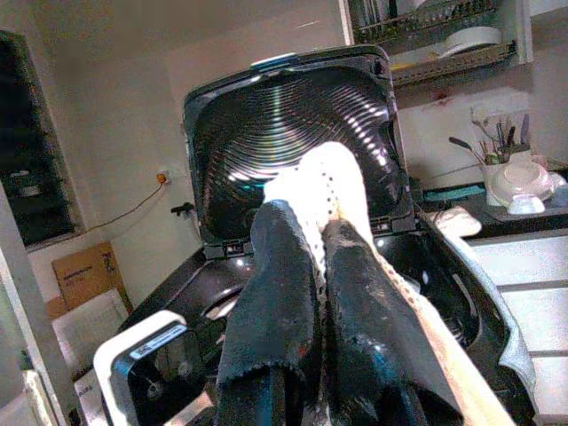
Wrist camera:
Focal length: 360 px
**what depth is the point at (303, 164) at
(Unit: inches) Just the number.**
4.4

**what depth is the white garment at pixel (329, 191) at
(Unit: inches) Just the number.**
4.0

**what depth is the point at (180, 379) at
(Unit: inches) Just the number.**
7.0

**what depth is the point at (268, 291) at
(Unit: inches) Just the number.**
2.5

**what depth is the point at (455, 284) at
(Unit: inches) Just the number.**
20.6

